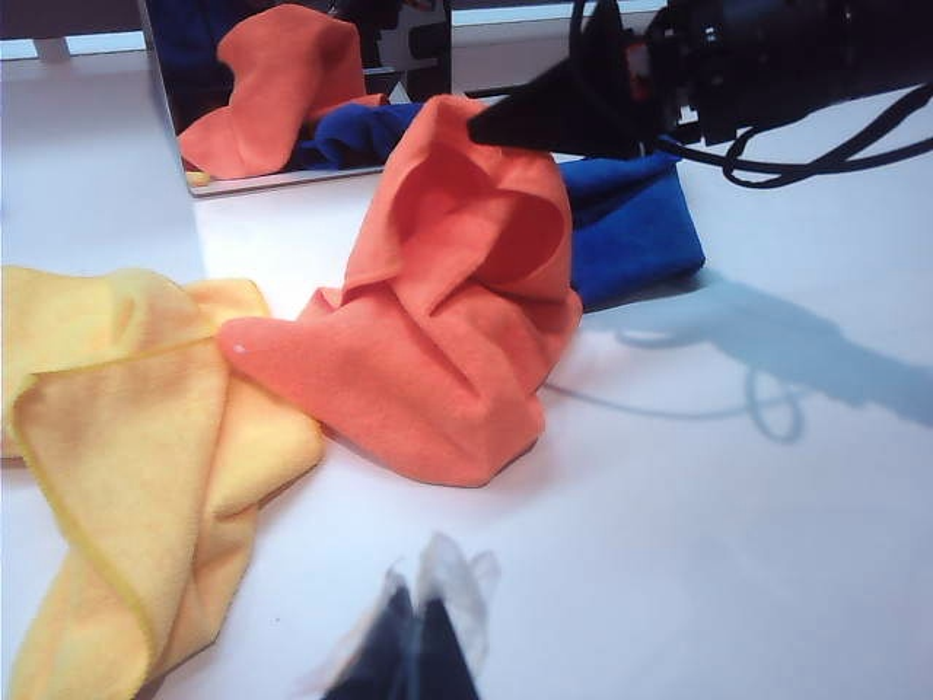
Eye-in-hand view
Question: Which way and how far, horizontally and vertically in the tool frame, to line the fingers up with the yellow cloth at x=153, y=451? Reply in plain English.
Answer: The gripper should go 0.136 meters left and 0.102 meters down.

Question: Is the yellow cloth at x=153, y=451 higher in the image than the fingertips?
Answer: Yes.

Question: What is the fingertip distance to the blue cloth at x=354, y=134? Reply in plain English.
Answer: 0.445 meters, roughly.

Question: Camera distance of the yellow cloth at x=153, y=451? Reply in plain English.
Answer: That's 0.294 meters.

